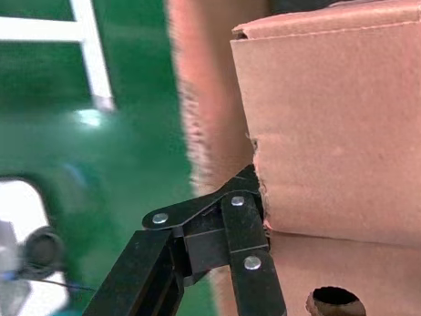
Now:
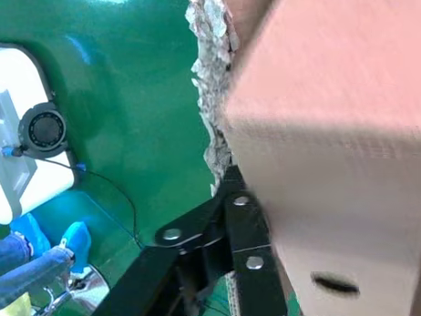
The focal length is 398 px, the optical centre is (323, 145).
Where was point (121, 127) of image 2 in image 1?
[113, 239]
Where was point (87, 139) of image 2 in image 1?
[81, 257]
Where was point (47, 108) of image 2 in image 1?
[45, 231]
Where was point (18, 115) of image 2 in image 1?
[18, 240]
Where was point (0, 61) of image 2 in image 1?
[6, 193]
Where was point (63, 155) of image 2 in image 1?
[57, 274]
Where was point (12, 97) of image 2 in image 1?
[13, 225]
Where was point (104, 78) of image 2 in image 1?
[98, 198]
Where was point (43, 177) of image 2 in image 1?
[36, 299]
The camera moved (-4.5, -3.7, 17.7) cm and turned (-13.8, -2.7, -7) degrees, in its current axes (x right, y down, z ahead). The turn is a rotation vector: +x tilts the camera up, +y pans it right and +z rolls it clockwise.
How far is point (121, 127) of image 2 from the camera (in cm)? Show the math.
Match in image 1: (113, 239)
Lens distortion: small
With the camera's turn undone = (113, 239) rotated by (13.8, 2.7, 7) degrees = (136, 117)
Disparity in x = 136 − 121 = 15 px
Pixels from centre = 136 − 323 = -187 px
Depth = (focal length × move right − pixels from centre × move ahead) / disparity = (398 × (-4.5) − (-187) × 17.7) / 15 = (-1791 − (-3309.9)) / 15 = 1518.9 / 15 = 101.3 cm
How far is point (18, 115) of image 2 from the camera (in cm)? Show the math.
Match in image 1: (18, 240)
Lens distortion: small
With the camera's turn undone = (18, 240) rotated by (13.8, 2.7, 7) degrees = (48, 107)
Disparity in x = 48 − 18 = 30 px
Pixels from centre = 48 − 323 = -275 px
Depth = (focal length × move right − pixels from centre × move ahead) / disparity = (398 × (-4.5) − (-275) × 17.7) / 30 = (-1791 − (-4867.5)) / 30 = 3076.5 / 30 = 102.5 cm
